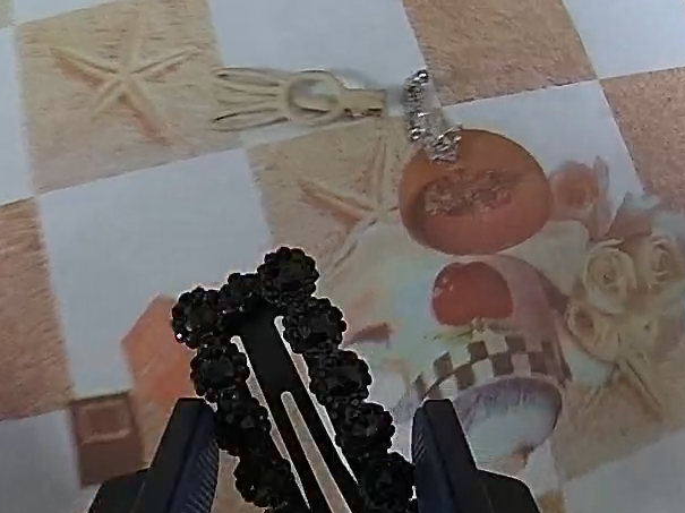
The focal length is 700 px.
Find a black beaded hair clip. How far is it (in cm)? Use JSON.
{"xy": [336, 501], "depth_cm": 11.8}
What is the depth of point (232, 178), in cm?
21.2
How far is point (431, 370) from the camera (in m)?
0.205
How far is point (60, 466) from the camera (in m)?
0.183
